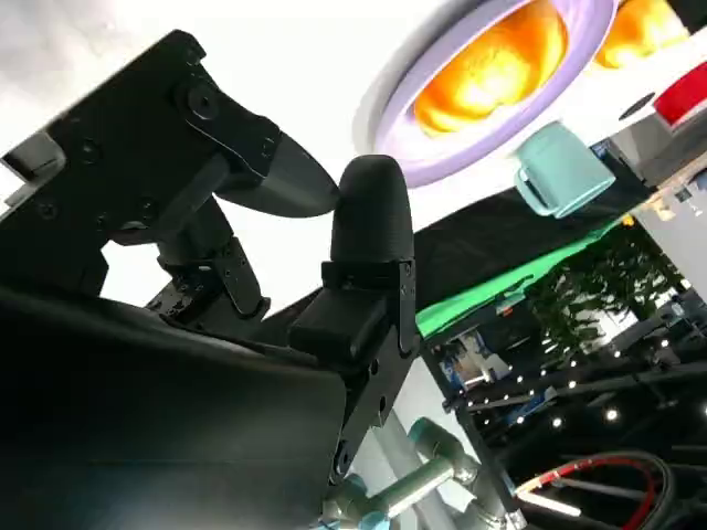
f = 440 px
What's the camera's distance to the lavender plate at [399, 142]? (Unit: inches) Round it. Return JSON.
Answer:
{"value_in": 13}
For this image, determine the depth of the teal mug. (Unit: inches) Round it. Return JSON.
Answer:
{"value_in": 19}
